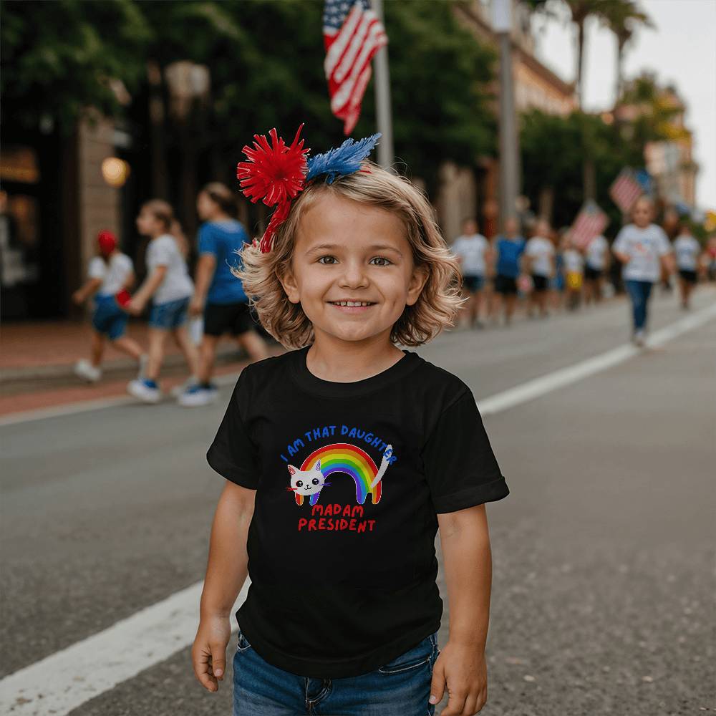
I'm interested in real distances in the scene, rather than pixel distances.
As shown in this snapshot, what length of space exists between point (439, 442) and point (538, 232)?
23.4 meters

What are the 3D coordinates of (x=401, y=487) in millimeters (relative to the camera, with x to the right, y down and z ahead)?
(72, 217, 2041)

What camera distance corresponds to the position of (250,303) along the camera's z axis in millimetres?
2553

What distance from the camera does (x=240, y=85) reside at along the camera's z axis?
2108 cm

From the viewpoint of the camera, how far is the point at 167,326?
34.7 feet

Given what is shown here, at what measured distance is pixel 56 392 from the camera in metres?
11.6

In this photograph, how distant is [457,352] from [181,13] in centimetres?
763

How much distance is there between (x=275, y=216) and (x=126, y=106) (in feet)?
72.3

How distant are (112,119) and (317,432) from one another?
54.4 feet

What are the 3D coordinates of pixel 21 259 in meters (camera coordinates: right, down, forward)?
(-6.15, -1.80, 22.27)

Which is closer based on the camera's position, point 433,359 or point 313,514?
point 313,514

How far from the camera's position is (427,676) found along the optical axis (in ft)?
6.73

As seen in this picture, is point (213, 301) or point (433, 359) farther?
point (433, 359)

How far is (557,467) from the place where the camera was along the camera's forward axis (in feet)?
21.9

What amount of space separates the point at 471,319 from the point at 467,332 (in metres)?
1.50

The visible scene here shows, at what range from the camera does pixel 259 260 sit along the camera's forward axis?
2270 millimetres

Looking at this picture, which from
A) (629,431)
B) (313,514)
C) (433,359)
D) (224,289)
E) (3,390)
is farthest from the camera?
(433,359)

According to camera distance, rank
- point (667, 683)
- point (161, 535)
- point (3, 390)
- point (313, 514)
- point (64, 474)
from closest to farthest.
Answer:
point (313, 514), point (667, 683), point (161, 535), point (64, 474), point (3, 390)

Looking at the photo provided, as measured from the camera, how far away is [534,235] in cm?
2542

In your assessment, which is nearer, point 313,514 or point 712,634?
point 313,514

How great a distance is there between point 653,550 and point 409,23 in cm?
2137

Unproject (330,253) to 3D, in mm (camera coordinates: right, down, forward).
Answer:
(-47, -179, 2102)

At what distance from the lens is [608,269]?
45.2 m
